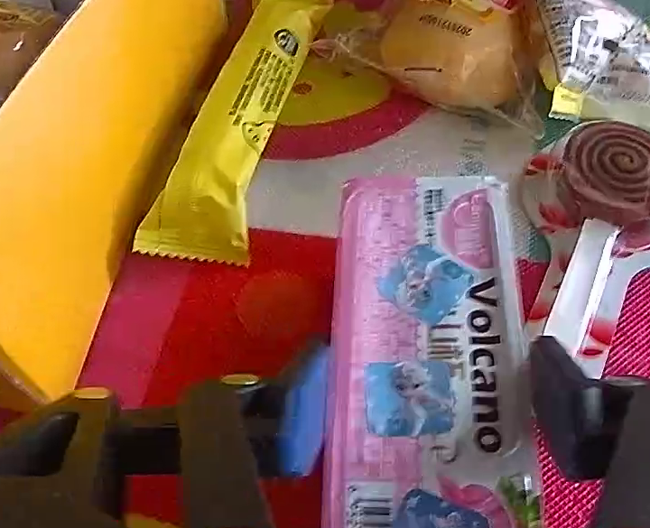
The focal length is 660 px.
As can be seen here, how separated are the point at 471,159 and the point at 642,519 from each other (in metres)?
0.17

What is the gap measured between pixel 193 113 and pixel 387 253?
13.1 cm

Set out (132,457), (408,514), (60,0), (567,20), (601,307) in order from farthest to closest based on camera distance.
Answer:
(60,0) → (567,20) → (601,307) → (408,514) → (132,457)

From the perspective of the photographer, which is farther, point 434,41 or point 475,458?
point 434,41

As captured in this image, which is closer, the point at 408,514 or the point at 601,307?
the point at 408,514

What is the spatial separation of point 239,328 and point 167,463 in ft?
0.32

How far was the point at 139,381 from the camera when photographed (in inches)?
7.12

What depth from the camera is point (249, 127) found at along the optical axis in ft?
0.70

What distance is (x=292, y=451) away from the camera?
97mm

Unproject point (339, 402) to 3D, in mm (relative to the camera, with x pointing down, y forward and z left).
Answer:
(26, 126, -2)

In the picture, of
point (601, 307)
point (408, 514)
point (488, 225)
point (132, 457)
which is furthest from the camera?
point (601, 307)

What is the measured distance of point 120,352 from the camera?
18.8 centimetres

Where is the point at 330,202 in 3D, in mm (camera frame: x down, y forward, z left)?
(-19, 212, -2)

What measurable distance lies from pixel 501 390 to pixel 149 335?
0.354 ft

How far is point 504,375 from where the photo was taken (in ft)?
0.40

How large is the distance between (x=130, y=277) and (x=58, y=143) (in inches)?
2.10

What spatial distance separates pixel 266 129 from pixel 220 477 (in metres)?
0.16

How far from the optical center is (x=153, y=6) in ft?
0.68

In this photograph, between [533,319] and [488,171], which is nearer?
[533,319]

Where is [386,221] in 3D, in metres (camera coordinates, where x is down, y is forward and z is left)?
(-0.009, 0.148, -0.014)

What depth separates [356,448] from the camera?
12.1 cm

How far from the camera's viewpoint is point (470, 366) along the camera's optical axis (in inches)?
4.92

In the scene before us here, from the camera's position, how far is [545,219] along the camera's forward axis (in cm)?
19.6
